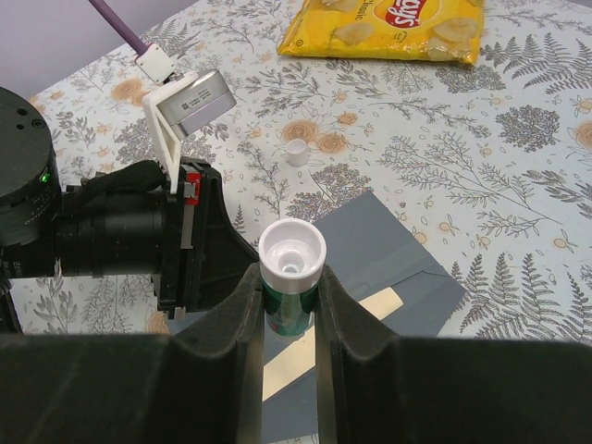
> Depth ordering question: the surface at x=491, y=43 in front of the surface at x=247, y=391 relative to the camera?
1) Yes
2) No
2) No
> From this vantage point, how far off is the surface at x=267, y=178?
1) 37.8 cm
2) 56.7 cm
1) 37.8 cm
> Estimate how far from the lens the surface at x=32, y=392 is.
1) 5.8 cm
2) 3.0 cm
2) 3.0 cm
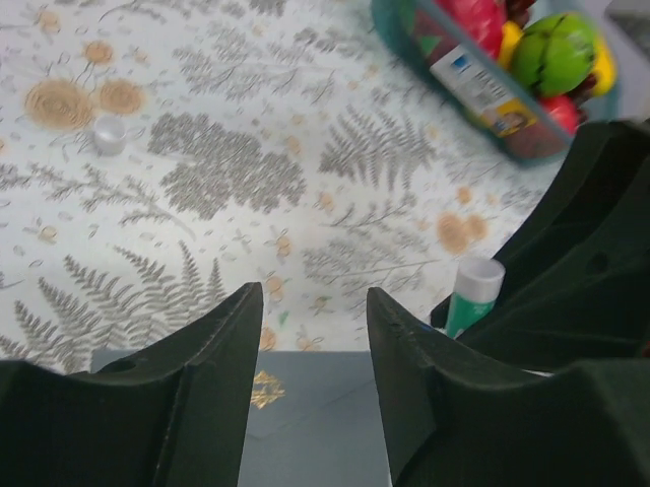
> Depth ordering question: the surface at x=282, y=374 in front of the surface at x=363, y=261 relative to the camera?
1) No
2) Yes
2) Yes
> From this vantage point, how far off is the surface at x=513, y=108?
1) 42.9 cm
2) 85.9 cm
1) 42.9 cm
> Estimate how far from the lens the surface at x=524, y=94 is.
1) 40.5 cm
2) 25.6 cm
1) 40.5 cm
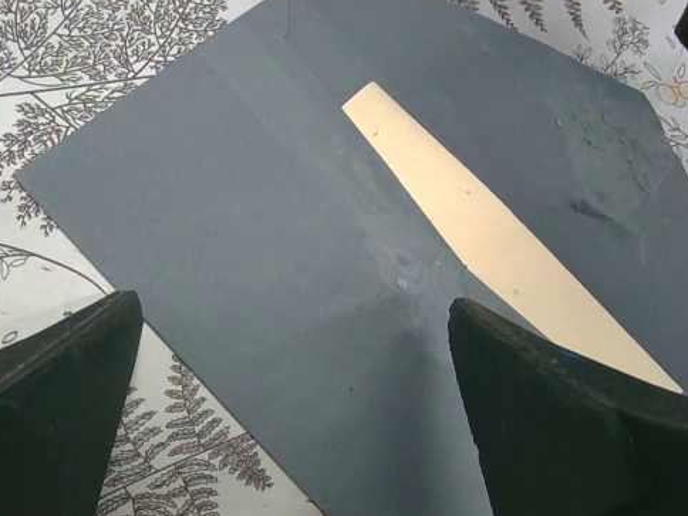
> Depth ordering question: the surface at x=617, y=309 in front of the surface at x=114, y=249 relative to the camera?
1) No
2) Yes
1) No
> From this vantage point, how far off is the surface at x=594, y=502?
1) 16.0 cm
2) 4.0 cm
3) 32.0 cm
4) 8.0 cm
4) 8.0 cm
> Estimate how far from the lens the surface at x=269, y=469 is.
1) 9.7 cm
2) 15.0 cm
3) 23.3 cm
2) 15.0 cm
